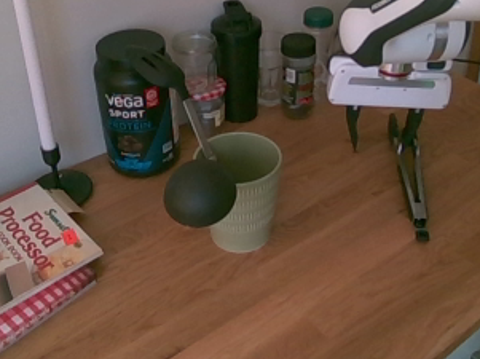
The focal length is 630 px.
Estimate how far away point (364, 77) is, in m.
1.01
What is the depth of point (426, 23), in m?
0.73
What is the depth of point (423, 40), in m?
0.84
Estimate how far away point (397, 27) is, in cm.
75.8
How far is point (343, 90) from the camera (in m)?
1.02
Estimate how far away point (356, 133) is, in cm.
107.2
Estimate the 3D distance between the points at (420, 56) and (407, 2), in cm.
14.5
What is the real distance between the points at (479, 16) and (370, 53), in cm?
17.3
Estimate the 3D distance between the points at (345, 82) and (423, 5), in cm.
32.1
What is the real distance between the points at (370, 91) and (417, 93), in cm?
7.5
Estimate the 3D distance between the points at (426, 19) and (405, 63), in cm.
15.4
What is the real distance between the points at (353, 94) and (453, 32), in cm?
22.5
